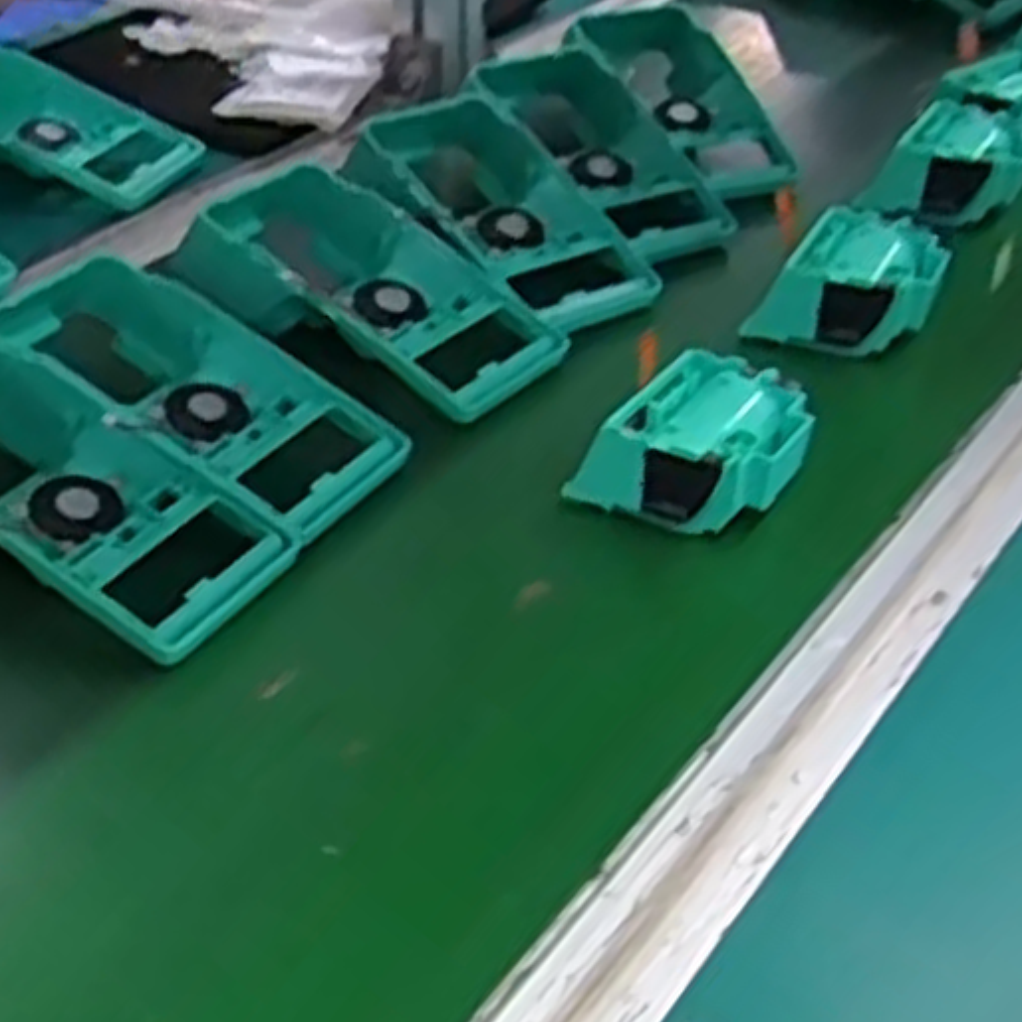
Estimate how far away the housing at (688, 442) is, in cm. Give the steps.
Edges: (607, 418), (797, 473)
Real span ≈ 7.8 cm
Span in the image = √((797 - 607)² + (473 - 418)²) = 198 px
Focal length ≈ 1410 px
Distance = focal length · real span / span in the image = 1410 · 7.8 / 198 = 55.5 cm
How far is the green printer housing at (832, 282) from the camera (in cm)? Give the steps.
Edges: (739, 333), (950, 252)
Real span ≈ 10.8 cm
Span in the image = √((950 - 739)² + (333 - 252)²) = 226 px
Distance = focal length · real span / span in the image = 1410 · 10.8 / 226 = 67.4 cm
